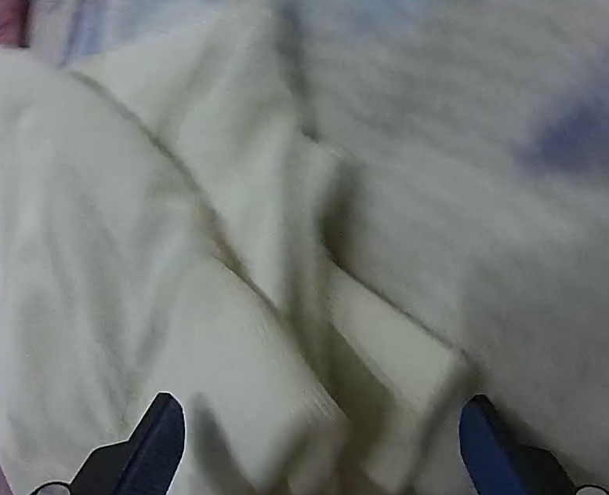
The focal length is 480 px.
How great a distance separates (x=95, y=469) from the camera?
0.085 metres

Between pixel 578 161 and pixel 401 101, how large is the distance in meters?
0.051

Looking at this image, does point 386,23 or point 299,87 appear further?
point 299,87

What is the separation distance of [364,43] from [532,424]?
0.113 metres

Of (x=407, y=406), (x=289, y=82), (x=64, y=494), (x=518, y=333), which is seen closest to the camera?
(x=64, y=494)

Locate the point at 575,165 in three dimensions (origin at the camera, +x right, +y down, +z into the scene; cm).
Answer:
(5.8, -1.9, 9.2)

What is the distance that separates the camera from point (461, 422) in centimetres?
11.2

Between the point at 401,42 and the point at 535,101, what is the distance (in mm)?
43

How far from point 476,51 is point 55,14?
517 mm

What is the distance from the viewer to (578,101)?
0.090 m

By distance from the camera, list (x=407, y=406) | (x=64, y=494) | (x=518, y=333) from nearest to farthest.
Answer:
1. (x=64, y=494)
2. (x=518, y=333)
3. (x=407, y=406)

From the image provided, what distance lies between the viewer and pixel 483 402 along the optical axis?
10.3 cm

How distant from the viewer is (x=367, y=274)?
0.458 feet

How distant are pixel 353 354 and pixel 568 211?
7.1 centimetres

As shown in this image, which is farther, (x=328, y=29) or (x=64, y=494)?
(x=328, y=29)

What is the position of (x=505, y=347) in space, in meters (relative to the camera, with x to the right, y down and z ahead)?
(0.048, 0.023, 0.106)

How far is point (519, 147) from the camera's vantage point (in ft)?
0.329

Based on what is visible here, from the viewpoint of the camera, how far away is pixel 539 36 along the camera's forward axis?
3.65 inches

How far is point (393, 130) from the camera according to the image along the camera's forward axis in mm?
127

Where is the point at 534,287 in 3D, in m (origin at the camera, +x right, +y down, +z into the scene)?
(0.051, 0.008, 0.100)

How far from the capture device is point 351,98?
138 millimetres

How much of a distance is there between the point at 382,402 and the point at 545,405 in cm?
4.7

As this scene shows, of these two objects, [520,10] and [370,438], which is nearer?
[520,10]
